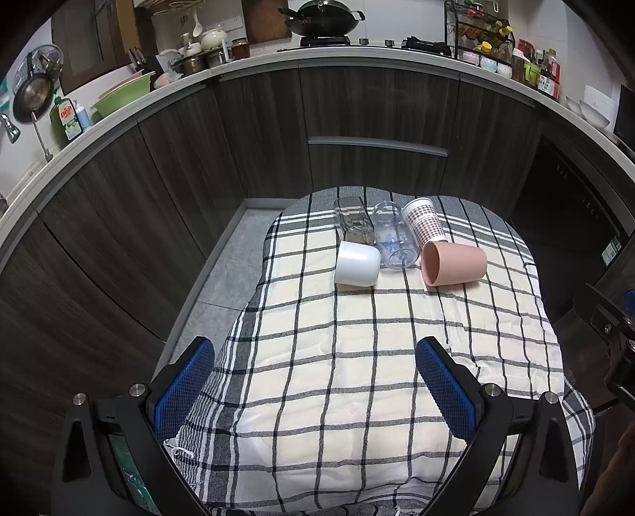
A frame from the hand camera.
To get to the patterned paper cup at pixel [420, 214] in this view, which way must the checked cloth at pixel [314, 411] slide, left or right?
right
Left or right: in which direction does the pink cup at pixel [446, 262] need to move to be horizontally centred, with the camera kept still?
left
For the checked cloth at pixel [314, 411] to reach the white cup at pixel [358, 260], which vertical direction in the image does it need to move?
up
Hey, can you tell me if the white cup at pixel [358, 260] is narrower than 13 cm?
yes
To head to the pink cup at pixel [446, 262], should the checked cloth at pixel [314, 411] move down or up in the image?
up
